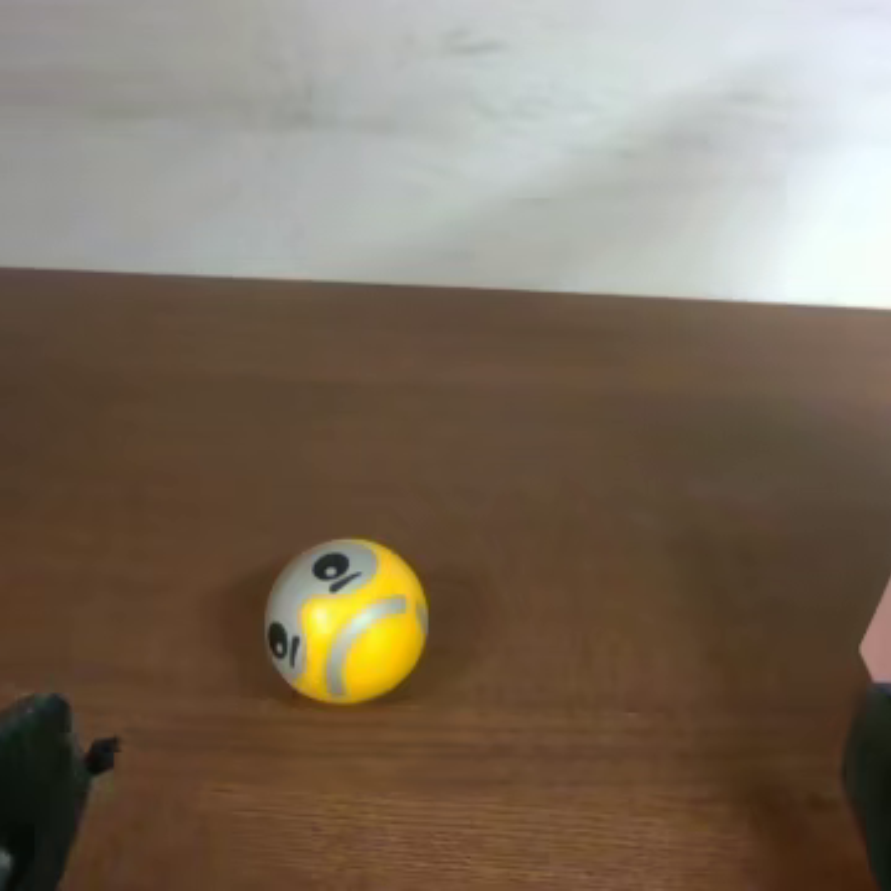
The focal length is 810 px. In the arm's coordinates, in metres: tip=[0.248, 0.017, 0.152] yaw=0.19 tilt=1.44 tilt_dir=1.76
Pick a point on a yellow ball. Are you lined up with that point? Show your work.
Yellow ball: pixel (347, 605)
Where the gripper would land if lowered vertically: below the picture
Error right in the picture ≈ -0.039 m
Error up in the picture ≈ 0.138 m
Picture right, in the arm's axes = (cos(yaw), sin(yaw)) = (cos(0.19), sin(0.19)) = (0.982, 0.189)
Picture up, in the arm's axes = (-sin(yaw), cos(yaw)) = (-0.189, 0.982)
Move = error right * picture right + error up * picture up = -0.039 * (0.982, 0.189) + 0.138 * (-0.189, 0.982) = (-0.064, 0.128) m
Goal = tip + move = (0.248, 0.017) + (-0.064, 0.128) = (0.184, 0.145) m
Length of the move = sqrt((-0.064)^2 + 0.128^2) = 0.143 m
Lined up (within 0.02 m)? 0.143 >= 0.02, so no
